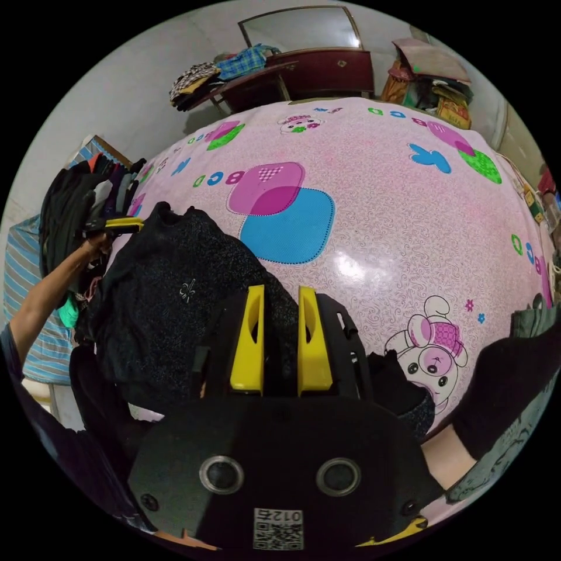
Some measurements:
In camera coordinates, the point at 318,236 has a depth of 21 cm.
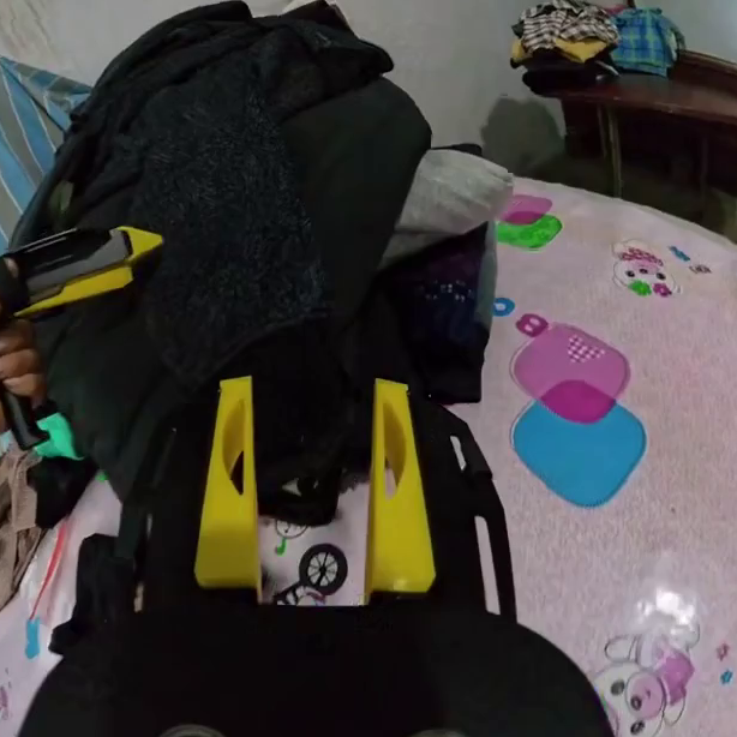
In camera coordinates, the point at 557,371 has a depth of 34 cm.
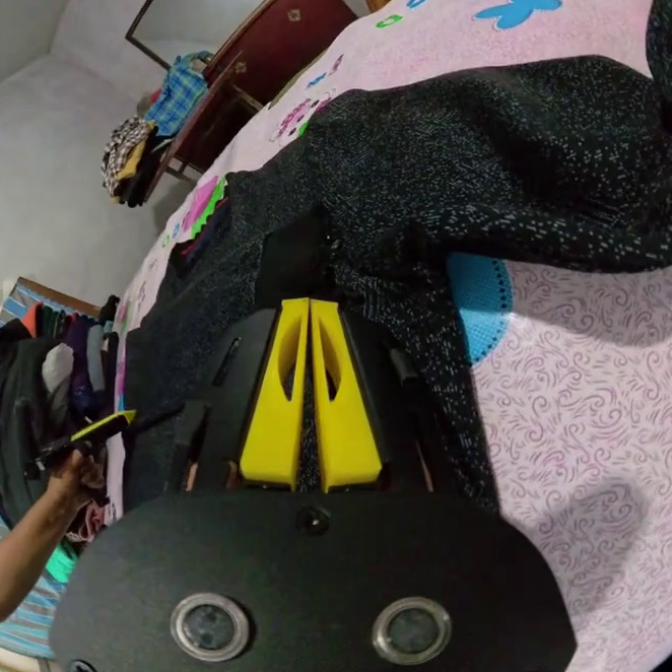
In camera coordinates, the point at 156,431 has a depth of 34 cm.
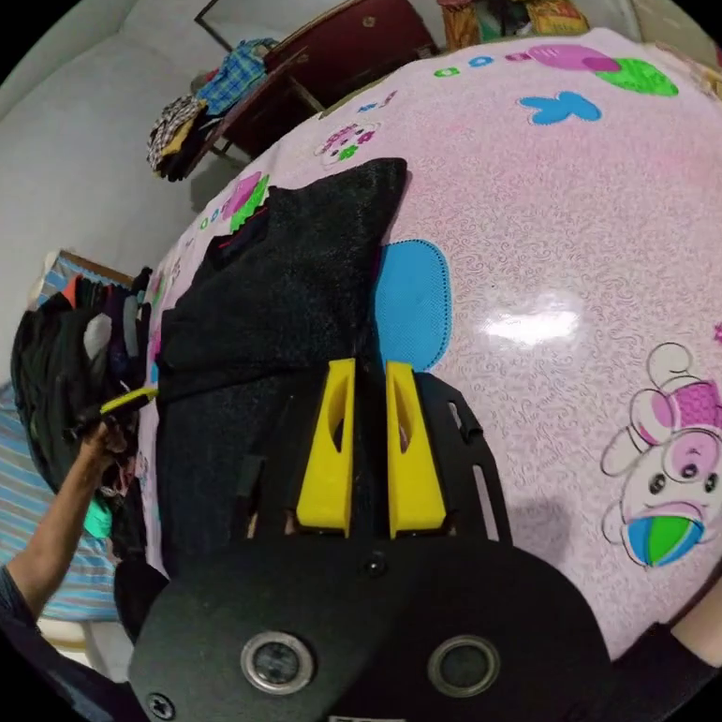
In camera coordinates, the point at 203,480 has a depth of 33 cm.
